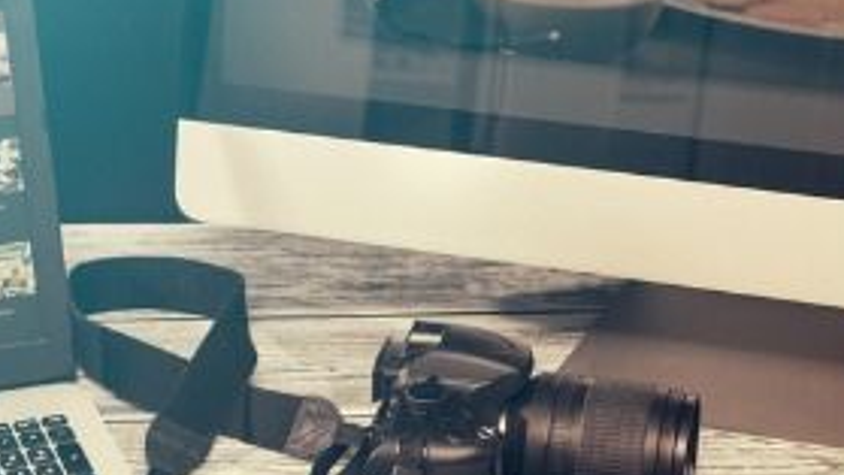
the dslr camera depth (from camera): 1.70 meters
